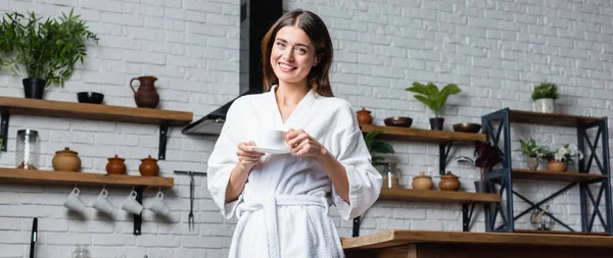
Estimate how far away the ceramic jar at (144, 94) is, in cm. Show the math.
Edge pixels: (145, 75), (145, 108)
Actual size ≈ 18.8 cm
Size in pixels = 108 - 75 = 33 px
Focal length ≈ 830 px
Distance = focal length · actual size / size in pixels = 830 · 18.8 / 33 = 472.8 cm
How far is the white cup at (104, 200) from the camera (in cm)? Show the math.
Edge pixels: (106, 189), (94, 208)
Actual size ≈ 12.5 cm
Size in pixels = √((106 - 94)² + (208 - 189)²) = 22 px
Distance = focal length · actual size / size in pixels = 830 · 12.5 / 22 = 471.6 cm
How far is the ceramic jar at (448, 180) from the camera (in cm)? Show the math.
Edge pixels: (438, 184), (460, 184)
Actual size ≈ 14.6 cm
Size in pixels = 460 - 438 = 22 px
Distance = focal length · actual size / size in pixels = 830 · 14.6 / 22 = 550.8 cm
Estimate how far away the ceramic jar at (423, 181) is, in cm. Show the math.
Edge pixels: (411, 183), (433, 183)
Actual size ≈ 14.3 cm
Size in pixels = 433 - 411 = 22 px
Distance = focal length · actual size / size in pixels = 830 · 14.3 / 22 = 539.5 cm
